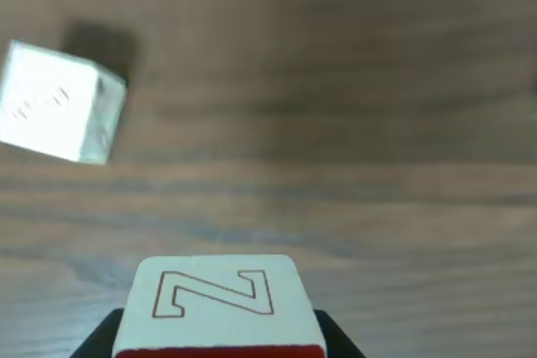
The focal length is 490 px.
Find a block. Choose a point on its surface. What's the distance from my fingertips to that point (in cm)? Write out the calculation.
Where the fingertips would meet: at (211, 337), depth ≈ 9.5 cm
Block: at (220, 343), depth ≈ 6.5 cm
Ahead = object depth - fingertip depth = 6.5 - 9.5 = -3.0 cm
Right of the fingertips ≈ 0.1 cm
Down from the fingertips ≈ -1.0 cm
Distance = √(ahead² + right² + down²) = √((-3.0)² + 0.1² + (-1.0)²) = 3.2 cm
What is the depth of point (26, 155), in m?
0.187
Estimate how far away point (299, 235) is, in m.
0.175
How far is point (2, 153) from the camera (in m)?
0.188
